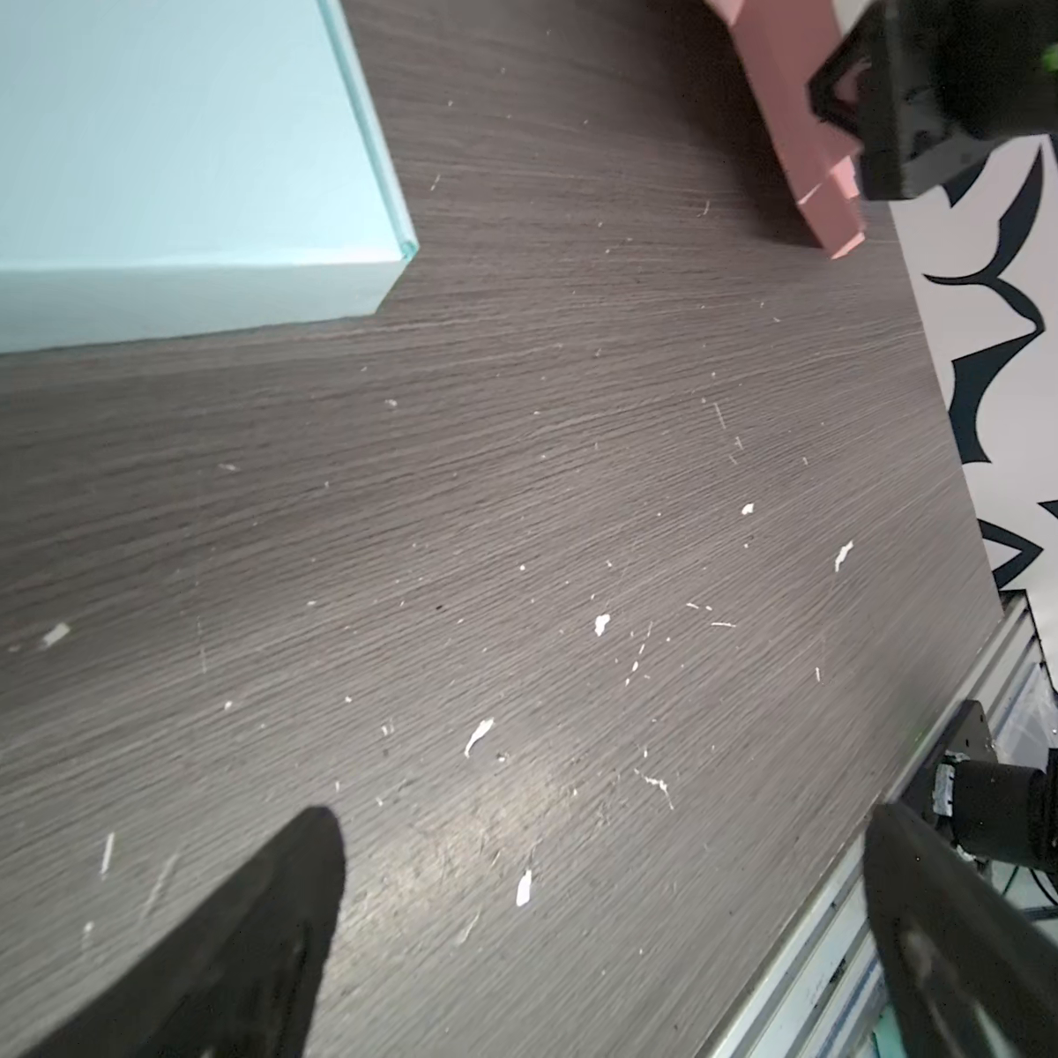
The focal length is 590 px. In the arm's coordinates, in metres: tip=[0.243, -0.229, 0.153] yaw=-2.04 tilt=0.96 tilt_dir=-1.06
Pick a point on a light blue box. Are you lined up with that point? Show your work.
Light blue box: at (13, 174)
Going straight down, the gripper lands at: (329, 765)
Error right in the image ≈ -0.099 m
Error up in the image ≈ 0.131 m
Image right, in the arm's axes = (cos(yaw), sin(yaw)) = (cos(-2.04), sin(-2.04)) = (-0.452, -0.892)
Image up, in the arm's axes = (-sin(yaw), cos(yaw)) = (0.892, -0.452)
Move = error right · image right + error up · image up = -0.099 · (-0.452, -0.892) + 0.131 · (0.892, -0.452) = (0.162, 0.029) m
New position = tip + move = (0.243, -0.229) + (0.162, 0.029) = (0.405, -0.200) m
Length of the move = √(0.162² + 0.029²) = 0.165 m
Lined up (within 0.02 m)? 0.165 ≥ 0.02, so no
